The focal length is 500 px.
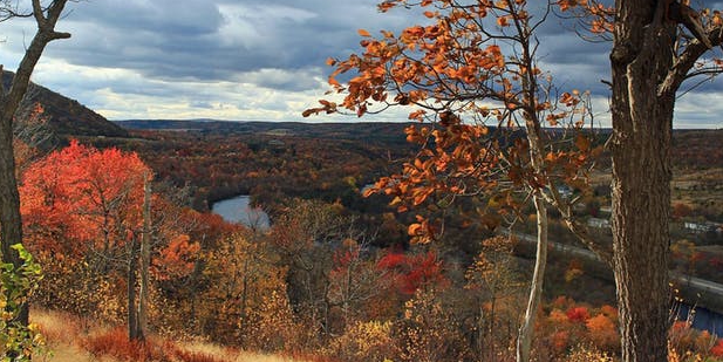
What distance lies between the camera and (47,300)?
2438 centimetres

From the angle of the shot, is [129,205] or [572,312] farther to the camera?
[572,312]

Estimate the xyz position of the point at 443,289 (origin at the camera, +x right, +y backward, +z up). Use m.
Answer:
(6.42, -40.49, -8.59)

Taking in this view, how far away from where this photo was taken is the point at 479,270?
4305 centimetres

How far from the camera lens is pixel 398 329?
112ft

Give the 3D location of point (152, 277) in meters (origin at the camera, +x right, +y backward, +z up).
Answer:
(-13.00, -30.77, -5.98)

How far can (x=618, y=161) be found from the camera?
4107 mm

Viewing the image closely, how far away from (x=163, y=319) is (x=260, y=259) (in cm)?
807

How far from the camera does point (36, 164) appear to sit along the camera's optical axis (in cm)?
3221

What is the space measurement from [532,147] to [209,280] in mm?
36492

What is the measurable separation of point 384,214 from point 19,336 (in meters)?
70.5

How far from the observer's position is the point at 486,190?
421 cm

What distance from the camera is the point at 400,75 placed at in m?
3.48

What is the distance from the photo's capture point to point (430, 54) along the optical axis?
147 inches

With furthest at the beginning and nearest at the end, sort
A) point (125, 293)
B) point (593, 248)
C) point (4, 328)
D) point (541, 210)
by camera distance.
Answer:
point (125, 293) > point (541, 210) > point (593, 248) > point (4, 328)

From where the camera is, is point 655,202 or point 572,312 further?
point 572,312

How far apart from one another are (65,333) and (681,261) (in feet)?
272

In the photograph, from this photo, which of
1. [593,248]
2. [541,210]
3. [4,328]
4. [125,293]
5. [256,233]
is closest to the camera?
[4,328]

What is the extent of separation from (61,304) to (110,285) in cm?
279

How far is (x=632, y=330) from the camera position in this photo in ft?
13.6

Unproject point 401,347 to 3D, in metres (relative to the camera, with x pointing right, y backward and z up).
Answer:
(2.53, -33.11, -10.76)

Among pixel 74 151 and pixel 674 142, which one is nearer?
pixel 674 142

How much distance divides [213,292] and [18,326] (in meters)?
33.3
